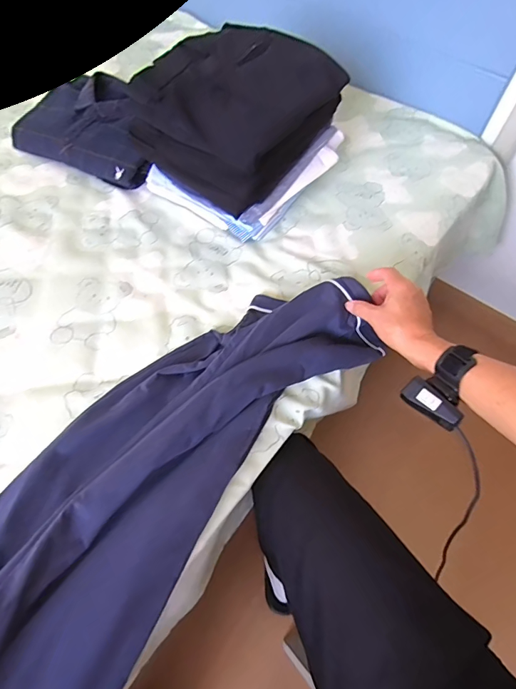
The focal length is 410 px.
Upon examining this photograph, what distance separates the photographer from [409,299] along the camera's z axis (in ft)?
1.744

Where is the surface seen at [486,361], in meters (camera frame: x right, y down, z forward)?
(0.252, 0.018, 0.455)

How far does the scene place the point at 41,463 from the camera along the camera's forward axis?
487 mm

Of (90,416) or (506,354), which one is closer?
(90,416)

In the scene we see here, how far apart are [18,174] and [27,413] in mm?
540

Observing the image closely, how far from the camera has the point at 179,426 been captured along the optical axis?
1.601 ft

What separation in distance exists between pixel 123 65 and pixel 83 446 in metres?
1.045

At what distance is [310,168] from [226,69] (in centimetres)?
21.1

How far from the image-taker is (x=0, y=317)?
2.089 feet

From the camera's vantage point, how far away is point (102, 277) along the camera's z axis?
696 millimetres

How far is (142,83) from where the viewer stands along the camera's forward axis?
608 millimetres

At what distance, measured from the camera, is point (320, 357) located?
1.941 ft

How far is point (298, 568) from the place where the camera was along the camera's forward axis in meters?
0.509

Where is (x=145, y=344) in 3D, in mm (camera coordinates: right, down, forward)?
(-170, 1, 618)

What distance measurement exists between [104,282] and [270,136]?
353 millimetres

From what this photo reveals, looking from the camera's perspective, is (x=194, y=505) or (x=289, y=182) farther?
(x=289, y=182)

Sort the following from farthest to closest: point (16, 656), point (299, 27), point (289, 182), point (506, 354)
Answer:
point (506, 354)
point (299, 27)
point (289, 182)
point (16, 656)

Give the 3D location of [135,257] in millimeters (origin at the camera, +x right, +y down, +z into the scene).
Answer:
(-215, -154, 725)

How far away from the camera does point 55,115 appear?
83.8 centimetres

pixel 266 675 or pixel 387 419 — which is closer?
pixel 387 419

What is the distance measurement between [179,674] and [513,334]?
4.192 feet

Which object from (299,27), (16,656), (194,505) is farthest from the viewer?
(299,27)

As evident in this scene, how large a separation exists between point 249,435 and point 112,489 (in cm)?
16.9
